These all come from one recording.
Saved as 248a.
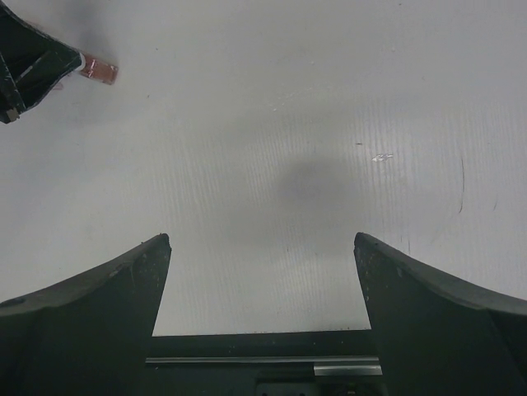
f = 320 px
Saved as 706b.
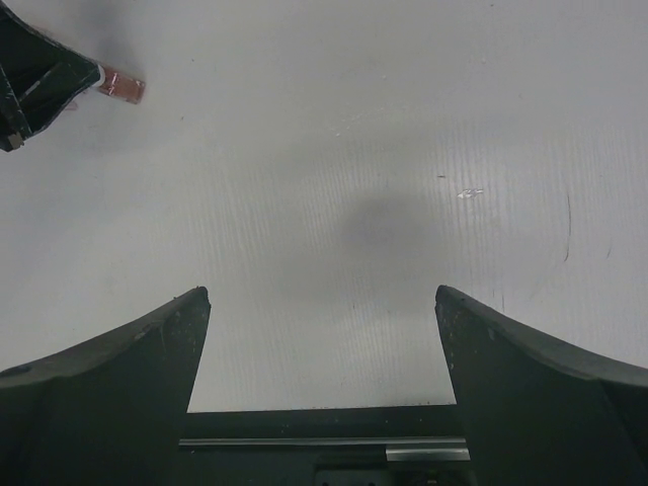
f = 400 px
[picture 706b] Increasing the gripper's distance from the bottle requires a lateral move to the right.
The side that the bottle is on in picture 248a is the left.
